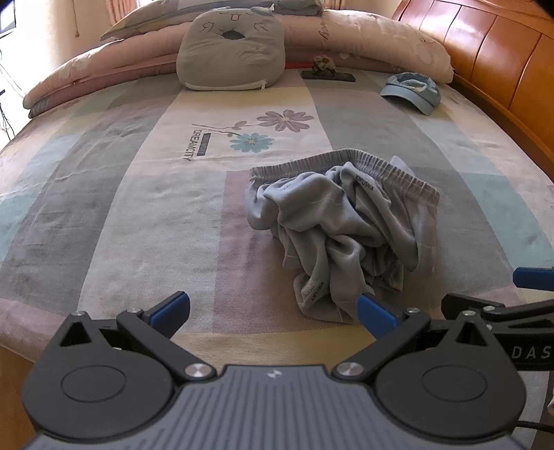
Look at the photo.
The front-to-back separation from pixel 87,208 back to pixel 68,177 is 5.3 cm.
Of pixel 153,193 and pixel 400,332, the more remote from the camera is pixel 153,193.
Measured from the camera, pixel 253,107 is 51.4 cm away.
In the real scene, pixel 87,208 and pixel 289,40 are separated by 74.6 cm, point to point.
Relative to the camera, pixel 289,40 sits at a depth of 66.1 cm.
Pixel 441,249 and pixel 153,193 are 39.4 cm apart.
